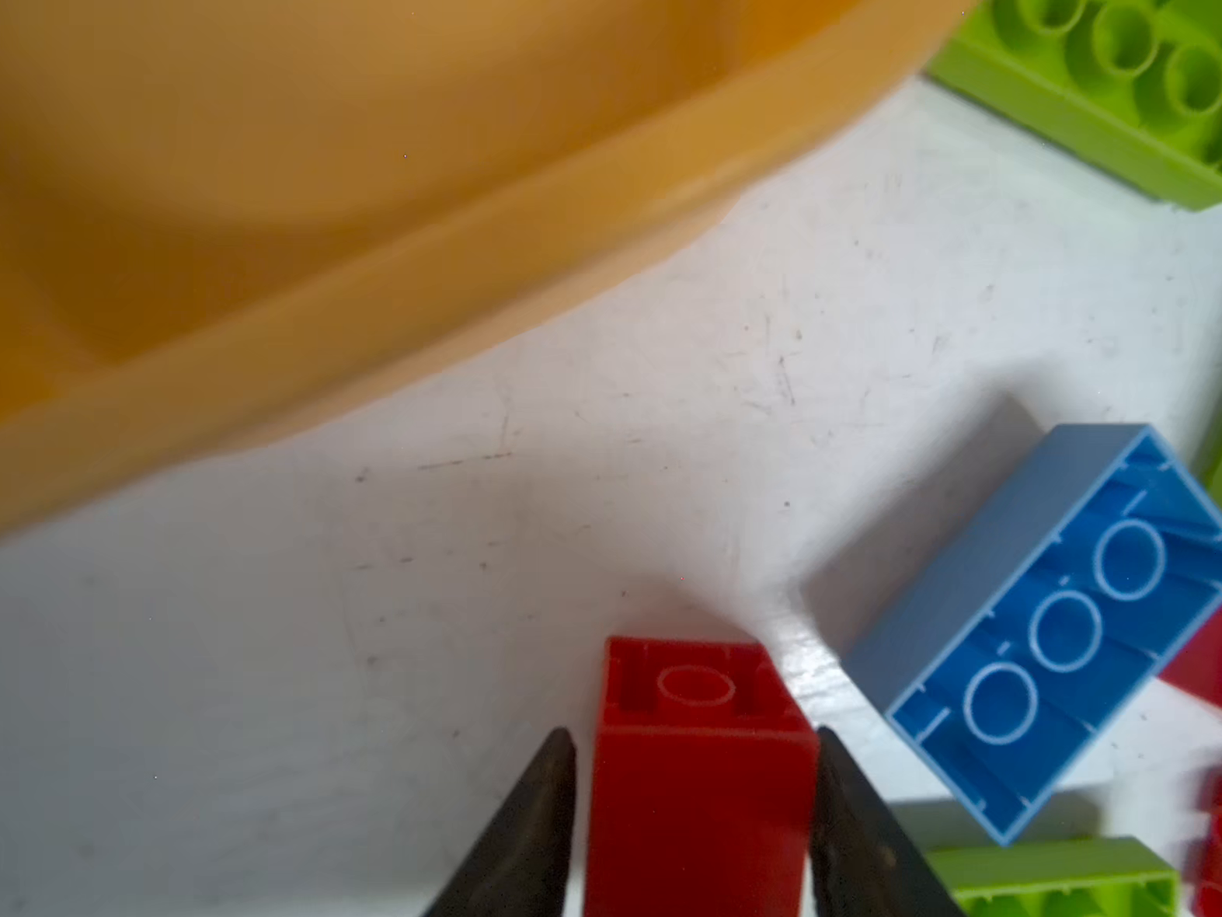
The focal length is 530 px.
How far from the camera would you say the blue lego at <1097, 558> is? About 9 centimetres.
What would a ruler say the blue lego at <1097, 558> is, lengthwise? 7 centimetres.
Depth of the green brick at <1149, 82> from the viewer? I'd estimate 10 centimetres.
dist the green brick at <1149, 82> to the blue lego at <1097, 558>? Around 9 centimetres, point to point.
